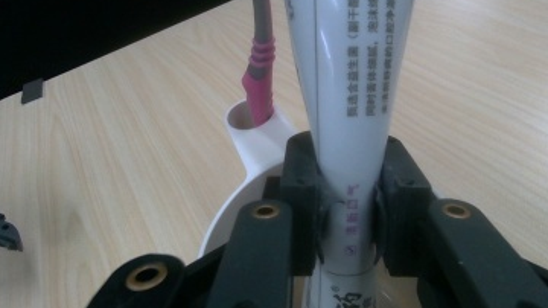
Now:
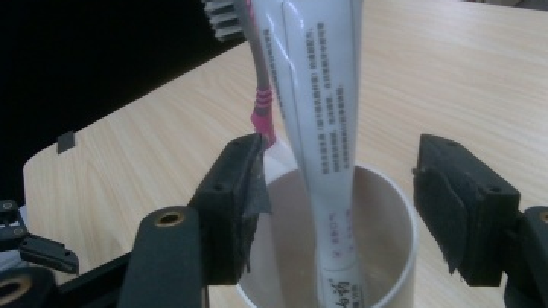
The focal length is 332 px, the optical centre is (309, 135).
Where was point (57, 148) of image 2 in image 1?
[21, 98]
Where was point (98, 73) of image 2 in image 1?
[75, 16]
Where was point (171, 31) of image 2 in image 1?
out of view
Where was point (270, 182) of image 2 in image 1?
[258, 174]
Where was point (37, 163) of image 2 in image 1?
out of view
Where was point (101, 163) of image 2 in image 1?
[69, 119]
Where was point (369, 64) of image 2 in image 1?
hidden
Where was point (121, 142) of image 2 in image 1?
[94, 97]
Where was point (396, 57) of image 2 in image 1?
[416, 26]
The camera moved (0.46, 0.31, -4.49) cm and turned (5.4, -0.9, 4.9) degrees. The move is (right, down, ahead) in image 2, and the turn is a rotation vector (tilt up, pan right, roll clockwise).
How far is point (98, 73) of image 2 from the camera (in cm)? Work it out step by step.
In image 1: (75, 16)
Lens distortion: small
Without the rotation = (75, 16) rotated by (-5.4, 0.9, -4.9) degrees = (81, 70)
Parallax in x = 81 − 98 = -17 px
Pixels from centre = 81 − 309 = -228 px
Depth = (focal length × move right − pixels from centre × move ahead) / parallax = (332 × 0.46 − (-228) × (-4.49)) / (-17) = (152.72 − 1023.72) / (-17) = -871 / (-17) = 51.2 cm
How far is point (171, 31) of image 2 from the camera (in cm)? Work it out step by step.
In image 1: out of view, so can't triangulate
Depth by eye ≈ 54.7 cm
